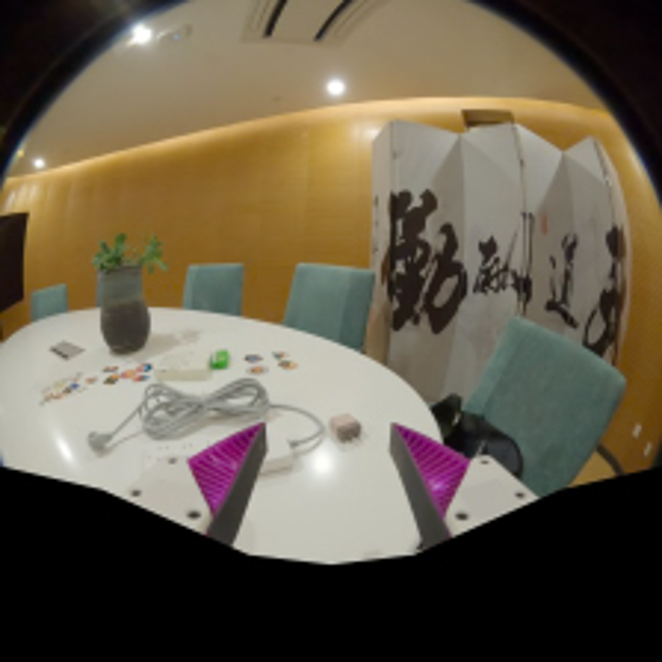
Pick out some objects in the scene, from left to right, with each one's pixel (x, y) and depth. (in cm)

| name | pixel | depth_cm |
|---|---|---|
| gray plant vase | [125, 317] | 60.7 |
| coiled gray cable | [164, 409] | 40.3 |
| teal chair | [217, 288] | 155.8 |
| green plastic object | [220, 359] | 64.0 |
| white power strip | [279, 453] | 32.9 |
| teal chair | [329, 302] | 128.5 |
| pink power adapter | [344, 427] | 40.1 |
| black bag | [471, 435] | 55.9 |
| white folding screen | [480, 229] | 110.7 |

